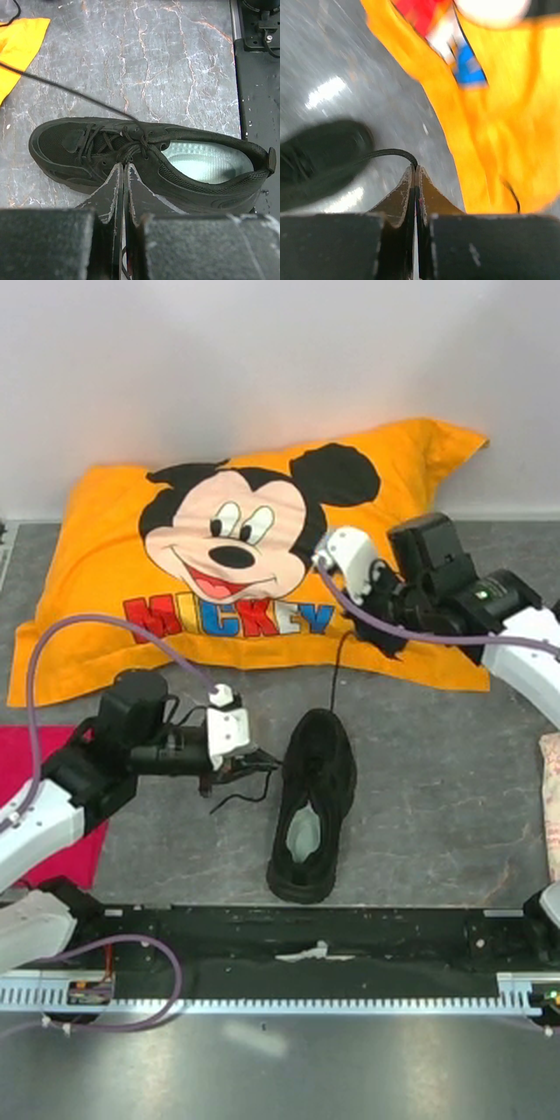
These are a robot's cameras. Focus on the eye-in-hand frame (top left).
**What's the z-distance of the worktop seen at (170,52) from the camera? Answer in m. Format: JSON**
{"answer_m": 0.385}

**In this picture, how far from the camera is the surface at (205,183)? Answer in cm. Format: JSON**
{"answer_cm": 21.3}

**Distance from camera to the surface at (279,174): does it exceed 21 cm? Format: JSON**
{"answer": true}

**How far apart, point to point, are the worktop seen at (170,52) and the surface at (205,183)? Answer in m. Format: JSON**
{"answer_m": 0.254}

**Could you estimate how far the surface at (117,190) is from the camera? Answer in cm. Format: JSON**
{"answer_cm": 10.0}

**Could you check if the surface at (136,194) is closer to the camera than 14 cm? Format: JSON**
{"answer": true}

